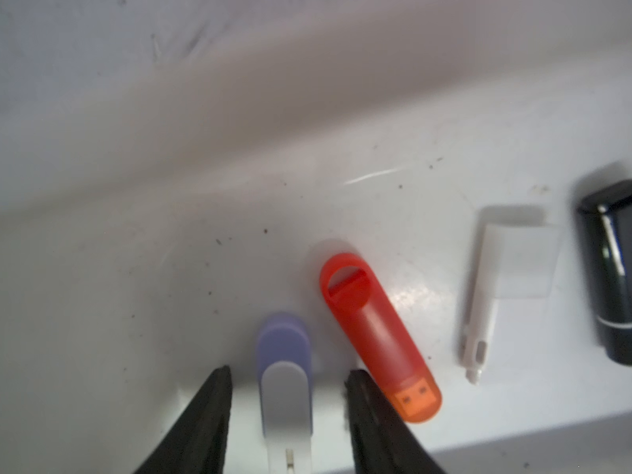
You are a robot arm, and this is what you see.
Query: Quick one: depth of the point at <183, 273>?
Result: The depth of the point at <183, 273> is 8.4cm.
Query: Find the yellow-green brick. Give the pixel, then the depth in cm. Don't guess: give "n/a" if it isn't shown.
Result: n/a
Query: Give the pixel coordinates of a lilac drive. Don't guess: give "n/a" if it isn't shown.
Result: <284, 402>
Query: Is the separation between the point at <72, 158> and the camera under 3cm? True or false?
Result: false
